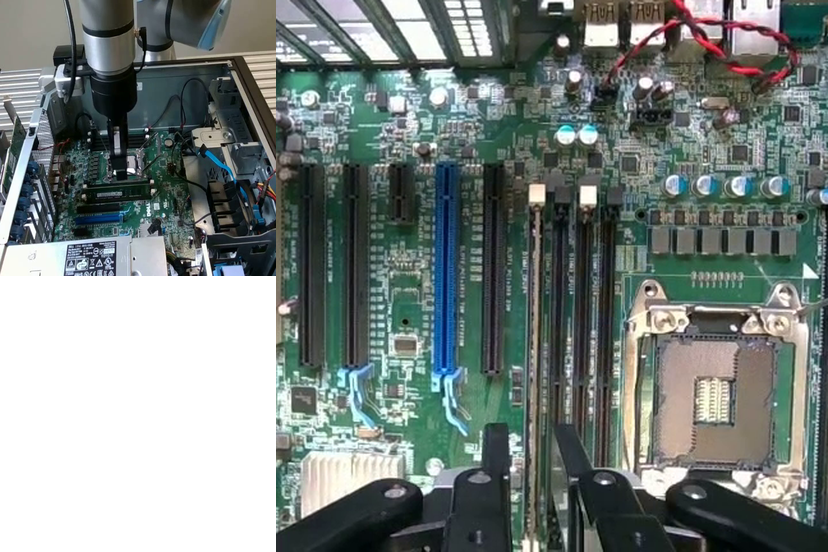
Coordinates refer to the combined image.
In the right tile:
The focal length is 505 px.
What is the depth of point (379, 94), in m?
0.223
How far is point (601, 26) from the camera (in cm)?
20.0
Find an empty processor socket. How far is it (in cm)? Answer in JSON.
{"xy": [712, 391], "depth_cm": 21.5}
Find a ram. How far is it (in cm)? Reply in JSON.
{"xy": [533, 362], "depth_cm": 22.1}
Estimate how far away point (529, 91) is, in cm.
21.9
